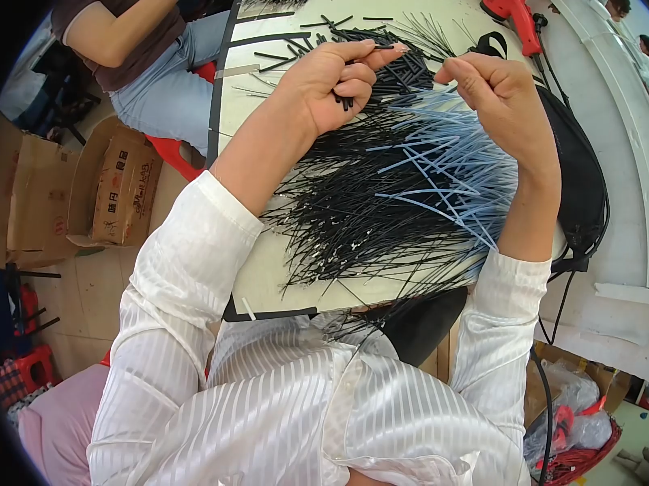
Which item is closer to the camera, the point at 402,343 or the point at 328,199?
the point at 328,199

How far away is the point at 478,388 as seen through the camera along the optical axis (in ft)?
0.626

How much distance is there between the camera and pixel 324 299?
0.807 feet

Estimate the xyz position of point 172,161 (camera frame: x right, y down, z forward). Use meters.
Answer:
(-0.497, -0.263, 0.666)

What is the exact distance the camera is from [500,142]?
0.145 metres

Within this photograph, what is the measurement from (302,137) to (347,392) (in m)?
0.225

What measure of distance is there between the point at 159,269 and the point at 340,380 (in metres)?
0.188

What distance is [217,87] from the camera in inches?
9.64

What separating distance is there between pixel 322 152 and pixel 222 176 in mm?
107

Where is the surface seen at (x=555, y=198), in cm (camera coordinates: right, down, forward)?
(18.9, -4.0, 13.6)

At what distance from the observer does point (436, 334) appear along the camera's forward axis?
474mm

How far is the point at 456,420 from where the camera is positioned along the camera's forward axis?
15.4cm

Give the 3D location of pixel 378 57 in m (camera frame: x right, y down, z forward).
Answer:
(0.046, -0.177, 0.184)

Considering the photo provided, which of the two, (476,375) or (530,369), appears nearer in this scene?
(476,375)

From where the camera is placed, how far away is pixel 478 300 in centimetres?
25.3

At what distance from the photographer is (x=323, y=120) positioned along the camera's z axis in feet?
0.598

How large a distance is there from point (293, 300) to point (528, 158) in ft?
0.809

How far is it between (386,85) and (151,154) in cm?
110.9

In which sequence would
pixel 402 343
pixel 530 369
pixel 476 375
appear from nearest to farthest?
pixel 476 375 < pixel 402 343 < pixel 530 369

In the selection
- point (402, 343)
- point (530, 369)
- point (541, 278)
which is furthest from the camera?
point (530, 369)

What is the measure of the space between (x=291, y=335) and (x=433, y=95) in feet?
1.239

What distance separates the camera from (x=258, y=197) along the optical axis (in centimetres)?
19.9
